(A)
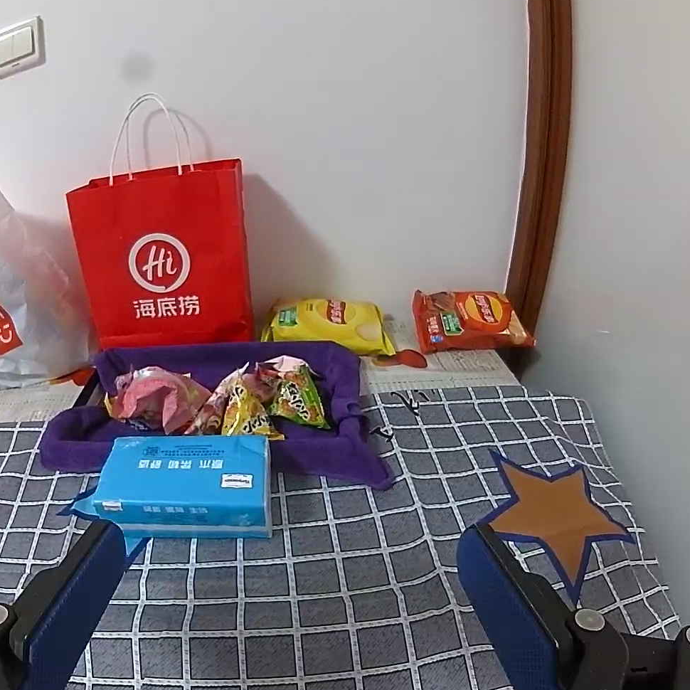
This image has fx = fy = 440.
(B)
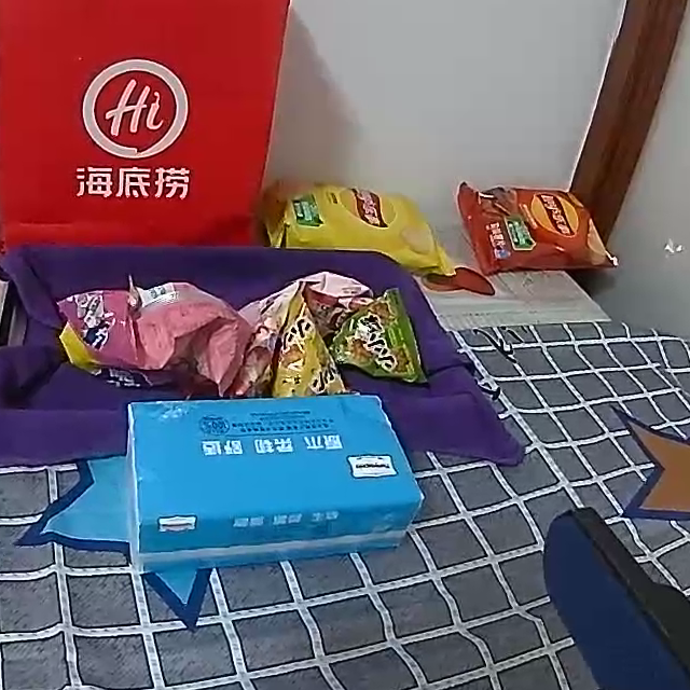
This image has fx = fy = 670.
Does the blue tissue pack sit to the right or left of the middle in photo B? Left
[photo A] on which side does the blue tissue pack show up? Left
